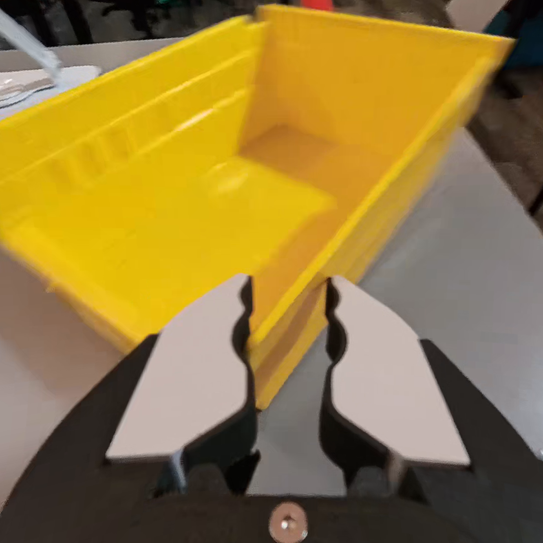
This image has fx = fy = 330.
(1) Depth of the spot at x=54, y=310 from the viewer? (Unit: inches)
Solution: I'd estimate 9.6 inches.
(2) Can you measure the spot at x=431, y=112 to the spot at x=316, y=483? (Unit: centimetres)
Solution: I get 28.0 centimetres.
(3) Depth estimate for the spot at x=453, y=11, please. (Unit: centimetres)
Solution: It's about 211.6 centimetres away.
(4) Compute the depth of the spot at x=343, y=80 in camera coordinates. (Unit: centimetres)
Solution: It's roughly 29.6 centimetres from the lens.
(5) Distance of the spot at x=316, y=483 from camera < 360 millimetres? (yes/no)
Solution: yes
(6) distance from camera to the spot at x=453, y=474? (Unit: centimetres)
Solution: Approximately 5.7 centimetres.
